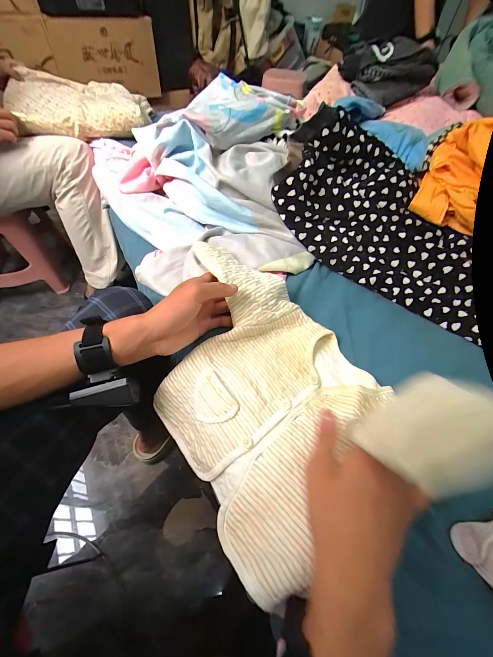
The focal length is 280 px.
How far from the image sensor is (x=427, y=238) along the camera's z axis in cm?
50.0

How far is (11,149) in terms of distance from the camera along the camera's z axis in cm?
69.2

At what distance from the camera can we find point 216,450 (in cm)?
31.8

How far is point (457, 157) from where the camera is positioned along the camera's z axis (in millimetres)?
541

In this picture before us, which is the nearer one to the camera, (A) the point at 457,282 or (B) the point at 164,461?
(A) the point at 457,282

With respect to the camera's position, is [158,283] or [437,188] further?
[437,188]

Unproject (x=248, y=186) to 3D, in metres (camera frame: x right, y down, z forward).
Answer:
(0.003, -0.256, 0.496)

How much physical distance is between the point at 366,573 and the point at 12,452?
0.377 metres

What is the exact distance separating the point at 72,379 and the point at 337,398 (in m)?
0.319

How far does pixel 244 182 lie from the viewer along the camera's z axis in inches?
19.42

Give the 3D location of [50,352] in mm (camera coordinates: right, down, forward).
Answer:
(-219, 27, 307)

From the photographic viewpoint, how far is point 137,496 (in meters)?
0.697

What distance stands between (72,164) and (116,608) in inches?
42.33

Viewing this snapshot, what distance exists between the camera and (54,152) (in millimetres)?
729

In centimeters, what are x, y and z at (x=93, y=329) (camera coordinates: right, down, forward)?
(-17.1, 0.1, 30.7)

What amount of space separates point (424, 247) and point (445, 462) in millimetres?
438

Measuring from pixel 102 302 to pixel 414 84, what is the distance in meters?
1.117

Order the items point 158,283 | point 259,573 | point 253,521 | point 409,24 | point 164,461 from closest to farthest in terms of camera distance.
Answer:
point 259,573, point 253,521, point 158,283, point 164,461, point 409,24

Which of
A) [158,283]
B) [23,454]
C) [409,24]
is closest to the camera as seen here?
[23,454]

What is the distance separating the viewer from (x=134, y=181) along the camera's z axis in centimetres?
59.4

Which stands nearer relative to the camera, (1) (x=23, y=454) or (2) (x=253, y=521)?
(2) (x=253, y=521)

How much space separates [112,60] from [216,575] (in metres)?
2.142

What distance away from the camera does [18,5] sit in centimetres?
122.8
